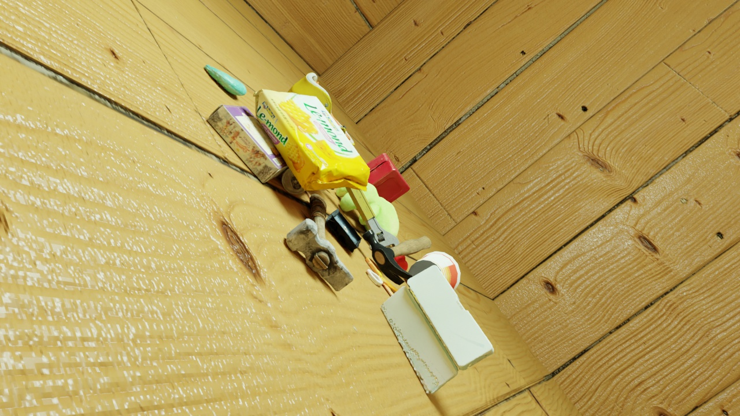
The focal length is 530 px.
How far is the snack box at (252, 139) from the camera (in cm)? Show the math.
Edge pixels: (219, 106), (280, 175)
Actual size ≈ 16.8 cm
Size in the image = sqrt((280 - 219)^2 + (175 - 106)^2) = 92 px
Depth = focal length * actual size / size in the image = 530 * 16.8 / 92 = 96.8 cm
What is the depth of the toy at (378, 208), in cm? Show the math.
Edge pixels: (335, 189), (398, 233)
Actual size ≈ 19.9 cm
Size in the image = sqrt((398 - 335)^2 + (233 - 189)^2) = 77 px
Depth = focal length * actual size / size in the image = 530 * 19.9 / 77 = 137.0 cm
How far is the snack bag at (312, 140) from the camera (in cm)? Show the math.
Edge pixels: (266, 89), (335, 188)
Actual size ≈ 23.0 cm
Size in the image = sqrt((335 - 266)^2 + (188 - 89)^2) = 121 px
Depth = focal length * actual size / size in the image = 530 * 23.0 / 121 = 100.7 cm
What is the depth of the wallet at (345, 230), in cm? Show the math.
Edge pixels: (328, 214), (357, 248)
Actual size ≈ 9.3 cm
Size in the image = sqrt((357 - 328)^2 + (248 - 214)^2) = 45 px
Depth = focal length * actual size / size in the image = 530 * 9.3 / 45 = 109.5 cm
